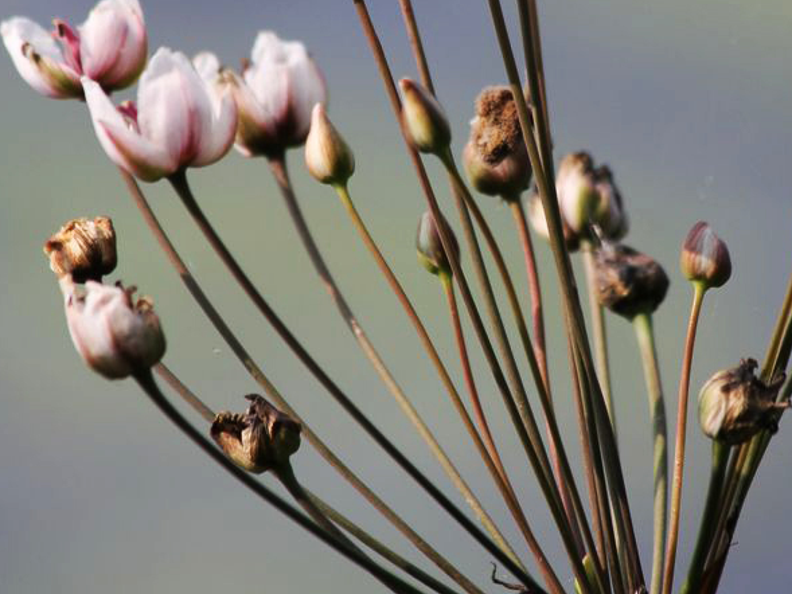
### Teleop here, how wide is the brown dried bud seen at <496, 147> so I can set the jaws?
About 0.7 cm

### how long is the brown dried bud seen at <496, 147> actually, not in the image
About 1.2 cm

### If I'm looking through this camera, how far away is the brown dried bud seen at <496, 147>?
About 24.9 cm

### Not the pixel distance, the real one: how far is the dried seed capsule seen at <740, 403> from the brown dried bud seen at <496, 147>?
About 4.9 cm

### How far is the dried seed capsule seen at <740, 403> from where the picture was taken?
About 21.5 cm

